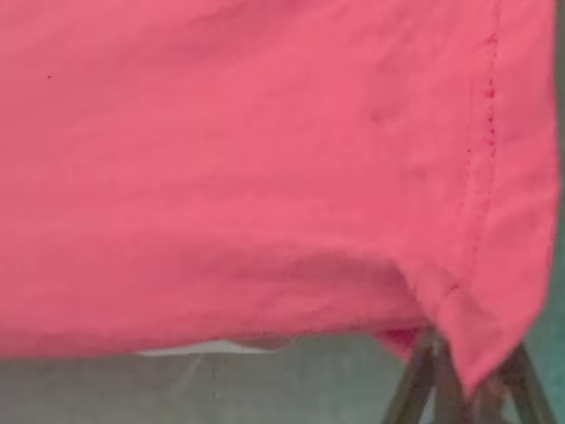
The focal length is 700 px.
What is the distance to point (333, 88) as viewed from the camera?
160 millimetres

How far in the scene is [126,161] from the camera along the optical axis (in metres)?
0.180

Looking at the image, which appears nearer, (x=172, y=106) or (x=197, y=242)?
(x=197, y=242)

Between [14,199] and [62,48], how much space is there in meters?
0.048

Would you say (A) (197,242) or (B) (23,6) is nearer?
(A) (197,242)

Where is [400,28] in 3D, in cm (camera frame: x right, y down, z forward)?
(2.7, -4.2, 16.0)

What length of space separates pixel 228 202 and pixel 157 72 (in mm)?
52

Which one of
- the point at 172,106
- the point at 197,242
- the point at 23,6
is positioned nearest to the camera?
the point at 197,242

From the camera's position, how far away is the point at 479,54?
0.473 feet

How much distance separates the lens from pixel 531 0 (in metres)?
0.143

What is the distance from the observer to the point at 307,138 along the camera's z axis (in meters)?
0.155

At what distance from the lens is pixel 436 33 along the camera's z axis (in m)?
0.154

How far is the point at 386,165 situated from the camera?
0.141 meters

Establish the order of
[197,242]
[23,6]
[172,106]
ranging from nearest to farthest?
[197,242], [172,106], [23,6]

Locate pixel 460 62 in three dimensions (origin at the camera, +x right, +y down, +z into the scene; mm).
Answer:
(37, -32, 146)

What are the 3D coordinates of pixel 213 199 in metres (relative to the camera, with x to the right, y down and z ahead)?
(-0.014, -0.002, 0.160)

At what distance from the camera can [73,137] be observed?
0.194 meters

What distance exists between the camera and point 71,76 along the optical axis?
20.7 centimetres

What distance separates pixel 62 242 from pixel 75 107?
1.67 inches

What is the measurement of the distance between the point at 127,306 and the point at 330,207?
49 millimetres

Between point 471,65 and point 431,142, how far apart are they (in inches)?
0.78
